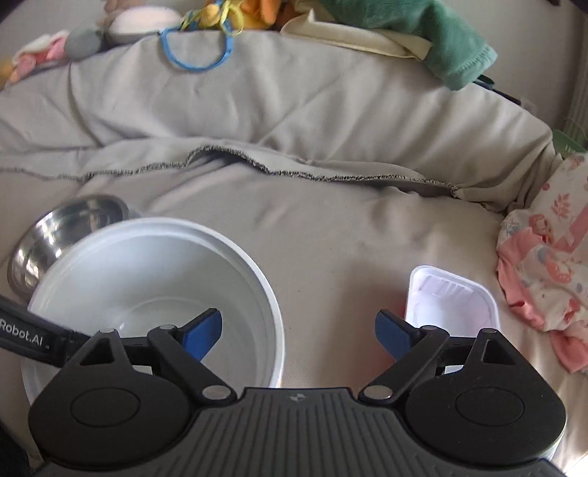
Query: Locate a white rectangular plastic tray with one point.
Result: [452, 301]
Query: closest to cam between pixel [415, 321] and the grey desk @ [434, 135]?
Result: No grey desk in view, so I can't say.
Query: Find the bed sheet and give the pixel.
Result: [331, 235]
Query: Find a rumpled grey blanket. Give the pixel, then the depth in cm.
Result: [294, 110], 49 centimeters
